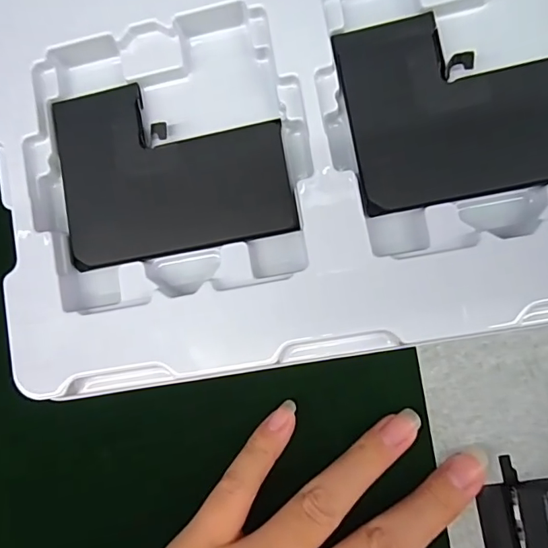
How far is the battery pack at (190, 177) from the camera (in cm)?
16.3
